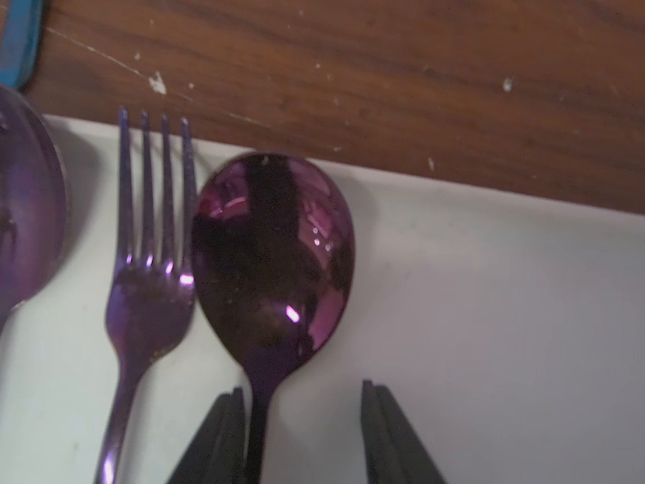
<question>how far do the fingers have to go forward to get to the tray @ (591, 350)
Measure in m. Number only.</question>
<answer>0.005</answer>
<question>How far away is the spoon @ (261, 309) from the hand's fingertips? Measure in m. Number only.</question>
<answer>0.030</answer>
<question>Left or right of the gripper: the tray?</question>
<answer>right</answer>
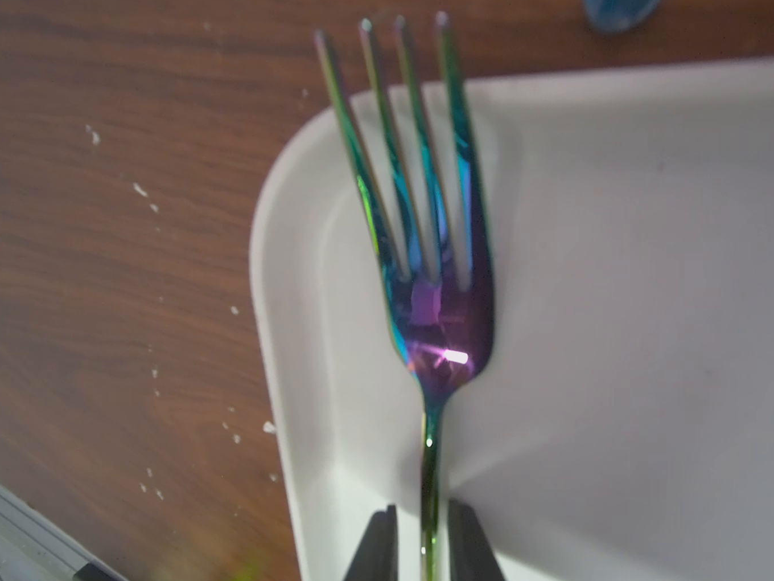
<question>How far away is the white tray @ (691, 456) from the hand's fingertips? Measure in m. Number only.</question>
<answer>0.063</answer>
